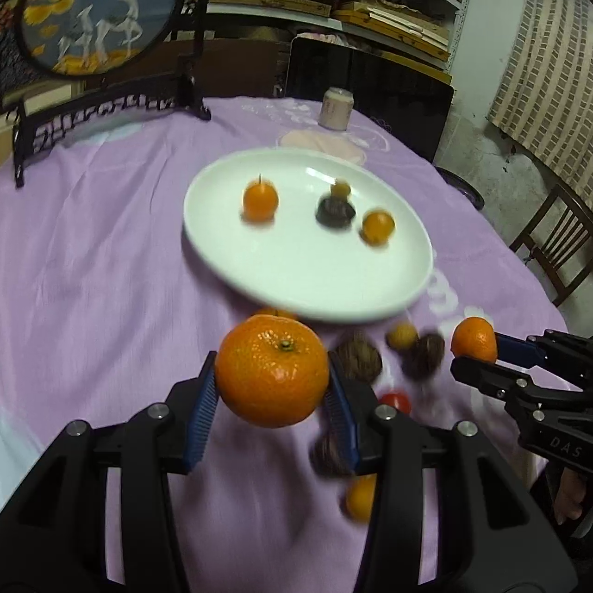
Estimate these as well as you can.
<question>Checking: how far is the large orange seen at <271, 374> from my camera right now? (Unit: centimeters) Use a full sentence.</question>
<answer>The distance between the lens and the large orange seen at <271, 374> is 9.3 cm.</answer>
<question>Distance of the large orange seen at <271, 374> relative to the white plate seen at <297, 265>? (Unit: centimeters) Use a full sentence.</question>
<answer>The segment joining the white plate seen at <297, 265> and the large orange seen at <271, 374> has a length of 17.1 cm.</answer>
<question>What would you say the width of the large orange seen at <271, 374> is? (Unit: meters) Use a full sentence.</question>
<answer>In reality, the large orange seen at <271, 374> is 0.042 m wide.</answer>
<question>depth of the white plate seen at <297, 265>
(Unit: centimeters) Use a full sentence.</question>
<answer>In camera coordinates, the white plate seen at <297, 265> has a depth of 25.6 cm.</answer>
